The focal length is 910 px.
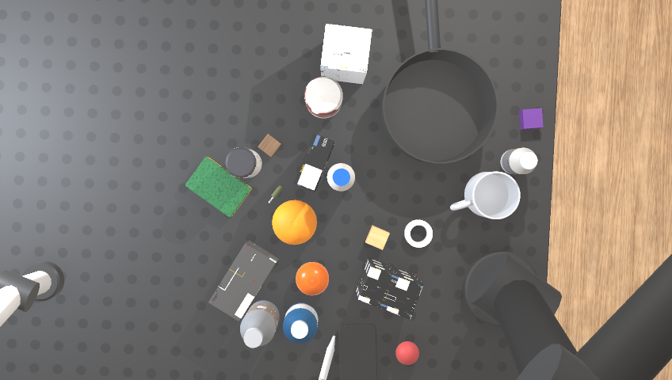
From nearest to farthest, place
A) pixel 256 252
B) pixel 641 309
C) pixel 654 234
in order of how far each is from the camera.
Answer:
pixel 641 309 → pixel 256 252 → pixel 654 234

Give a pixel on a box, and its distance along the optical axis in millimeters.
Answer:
(389, 288), 1542 millimeters

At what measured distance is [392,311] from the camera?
1543mm

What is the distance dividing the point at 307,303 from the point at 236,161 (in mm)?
316

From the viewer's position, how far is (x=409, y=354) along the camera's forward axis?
1.65 meters

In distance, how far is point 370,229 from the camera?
168.0 centimetres

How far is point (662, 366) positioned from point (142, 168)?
1.00 metres

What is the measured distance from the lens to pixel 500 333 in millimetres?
1694

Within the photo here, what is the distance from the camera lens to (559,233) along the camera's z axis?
7.829 ft

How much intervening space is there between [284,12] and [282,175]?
0.991 ft

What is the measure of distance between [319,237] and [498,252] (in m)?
0.33

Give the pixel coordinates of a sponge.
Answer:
[218,187]

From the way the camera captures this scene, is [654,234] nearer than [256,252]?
No

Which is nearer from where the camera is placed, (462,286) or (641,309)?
(641,309)

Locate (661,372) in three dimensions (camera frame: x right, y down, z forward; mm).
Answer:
(856, 481, 2394)

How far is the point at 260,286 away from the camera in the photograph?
161.2 centimetres

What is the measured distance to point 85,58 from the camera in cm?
168.1

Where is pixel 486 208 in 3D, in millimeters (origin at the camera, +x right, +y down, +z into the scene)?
(279, 35, 1686)

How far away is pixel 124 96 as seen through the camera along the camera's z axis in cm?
168.3
